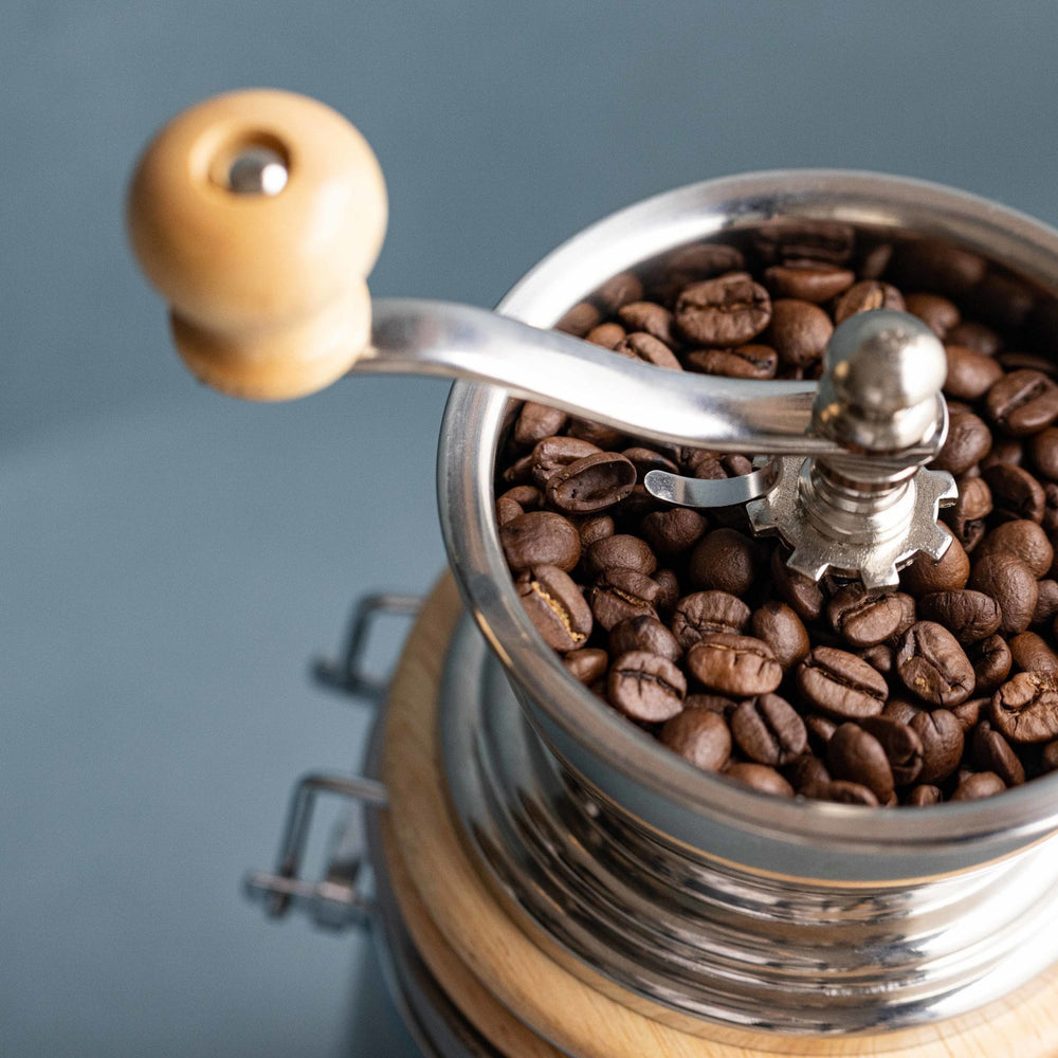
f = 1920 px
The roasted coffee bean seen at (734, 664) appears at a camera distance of 8.7 in.
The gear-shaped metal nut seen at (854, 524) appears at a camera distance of 8.9 in.
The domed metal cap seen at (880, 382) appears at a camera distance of 7.9 in.
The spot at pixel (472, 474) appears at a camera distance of 8.6 in.
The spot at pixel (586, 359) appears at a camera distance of 8.1 in.
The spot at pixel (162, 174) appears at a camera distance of 6.8 in.
